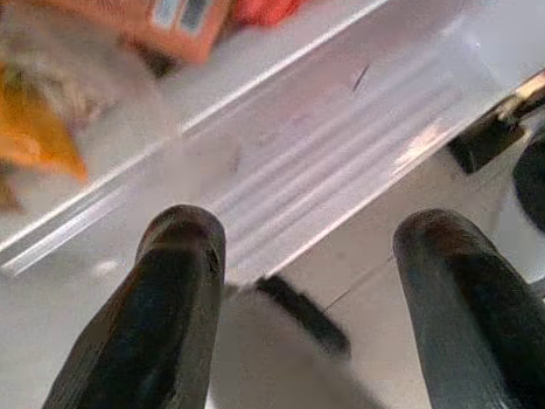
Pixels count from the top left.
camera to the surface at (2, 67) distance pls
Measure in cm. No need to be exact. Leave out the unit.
20

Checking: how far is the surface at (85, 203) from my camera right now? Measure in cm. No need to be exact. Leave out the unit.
25

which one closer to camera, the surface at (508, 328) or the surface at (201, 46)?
surface at (508, 328)

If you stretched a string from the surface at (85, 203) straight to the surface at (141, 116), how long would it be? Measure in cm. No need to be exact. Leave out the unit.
6

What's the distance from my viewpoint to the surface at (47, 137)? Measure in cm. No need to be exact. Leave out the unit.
22

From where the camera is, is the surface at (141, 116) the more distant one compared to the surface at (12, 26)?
Yes

